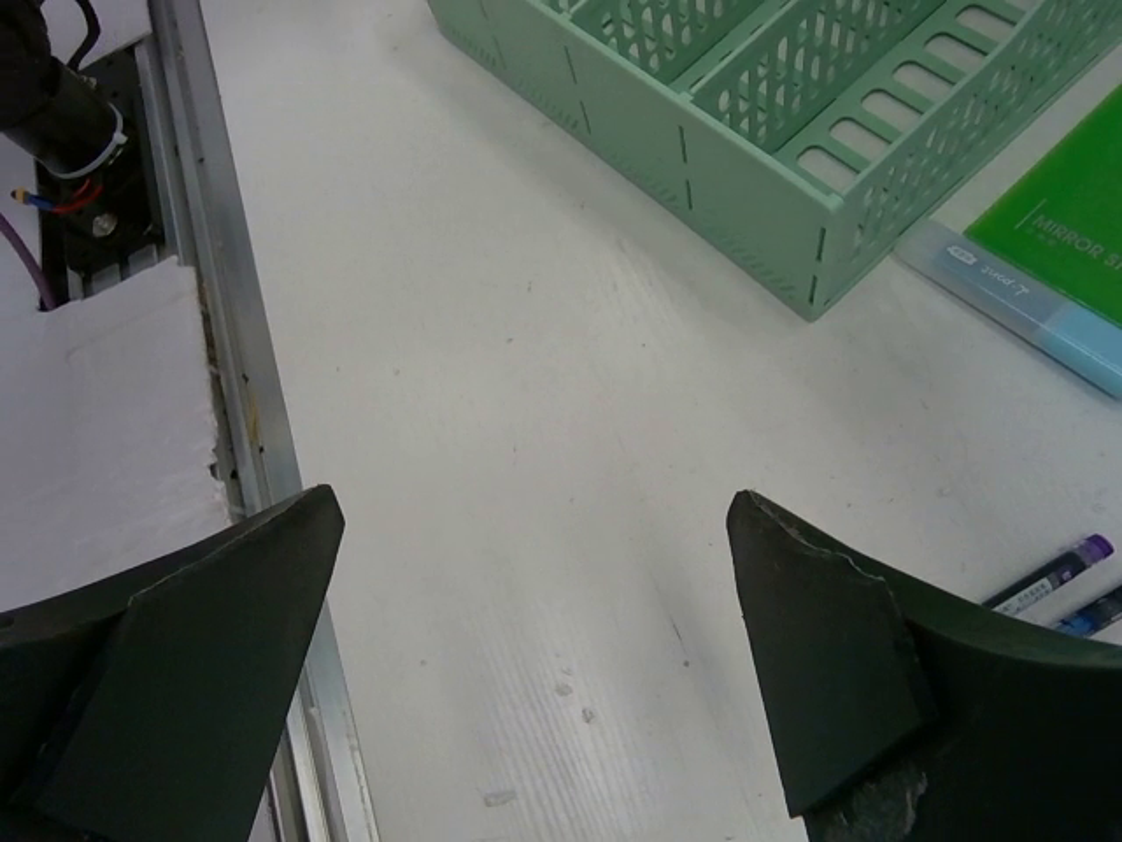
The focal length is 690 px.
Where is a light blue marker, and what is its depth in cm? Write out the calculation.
Location: (1077, 337)
Opposite edges: (1006, 326), (1036, 281)
Size in the image = √((1036 − 1006)² + (326 − 281)²) = 54 px
Real size ≈ 2.3 cm
Depth = focal length × real size / size in the image = 690 × 2.3 / 54 = 29.4 cm
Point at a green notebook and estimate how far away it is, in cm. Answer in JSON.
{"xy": [1054, 227], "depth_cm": 30.8}
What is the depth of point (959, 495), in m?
0.290
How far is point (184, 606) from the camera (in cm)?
9.0
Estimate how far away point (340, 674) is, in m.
0.331
